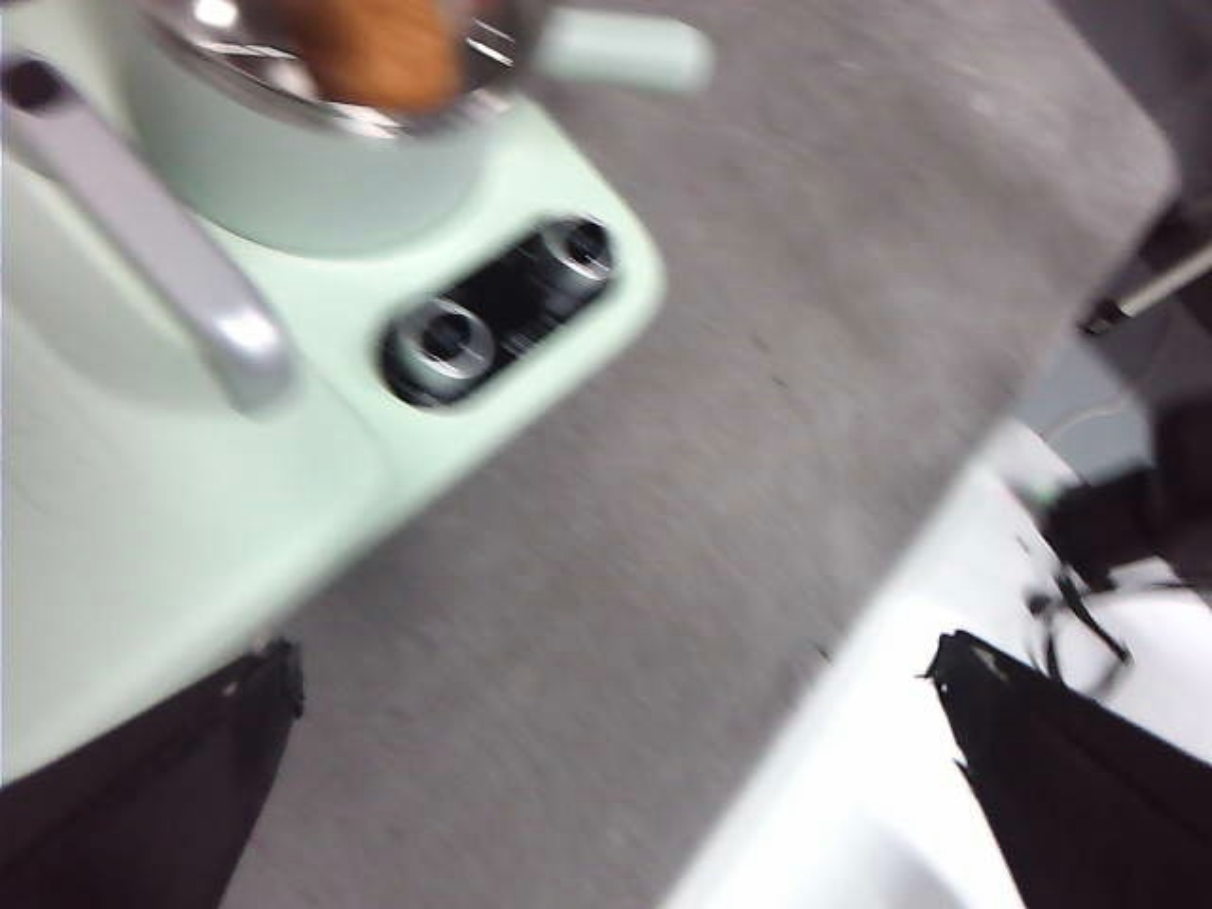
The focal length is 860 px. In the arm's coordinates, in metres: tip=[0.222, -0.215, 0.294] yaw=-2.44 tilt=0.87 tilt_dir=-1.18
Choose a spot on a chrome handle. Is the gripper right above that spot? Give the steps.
Chrome handle: pixel (52, 122)
Going straight down, the gripper lands at: (404, 805)
Gap right in the picture ≈ -0.141 m
Gap up in the picture ≈ 0.180 m
Picture right, in the arm's axes = (cos(yaw), sin(yaw)) = (cos(-2.44), sin(-2.44)) = (-0.764, -0.645)
Picture up, in the arm's axes = (-sin(yaw), cos(yaw)) = (0.645, -0.764)
Move = gap right × picture right + gap up × picture up = -0.141 × (-0.764, -0.645) + 0.180 × (0.645, -0.764) = (0.224, -0.047) m
Goal = tip + move = (0.222, -0.215) + (0.224, -0.047) = (0.446, -0.262) m
Distance to move = √(0.224² + (-0.047)²) = 0.229 m
Lined up (within 0.02 m)? 0.229 ≥ 0.02, so no
